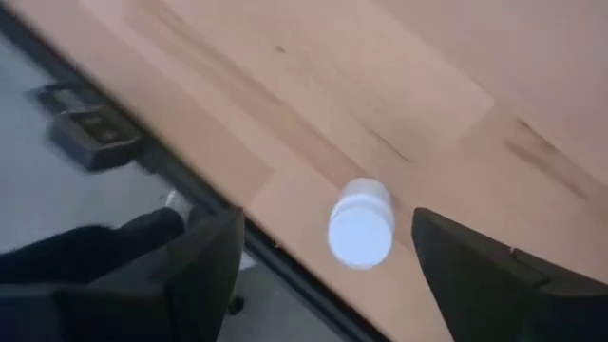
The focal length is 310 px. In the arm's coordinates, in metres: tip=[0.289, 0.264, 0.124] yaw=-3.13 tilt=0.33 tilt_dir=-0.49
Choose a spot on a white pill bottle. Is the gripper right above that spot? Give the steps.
White pill bottle: at (362, 219)
Going straight down, the gripper lands at: (367, 157)
Error right in the picture ≈ 0.005 m
Error up in the picture ≈ -0.025 m
Picture right, in the arm's axes = (cos(yaw), sin(yaw)) = (cos(-3.13), sin(-3.13)) = (-1.000, -0.012)
Picture up, in the arm's axes = (-sin(yaw), cos(yaw)) = (0.012, -1.000)
Move = error right × picture right + error up × picture up = 0.005 × (-1.000, -0.012) + (-0.025) × (0.012, -1.000) = (-0.005, 0.025) m
Target = tip + move = (0.289, 0.264) + (-0.005, 0.025) = (0.284, 0.289) m
Length of the move = √((-0.005)² + 0.025²) = 0.025 m
Lined up (within 0.02 m)? 0.025 ≥ 0.02, so no
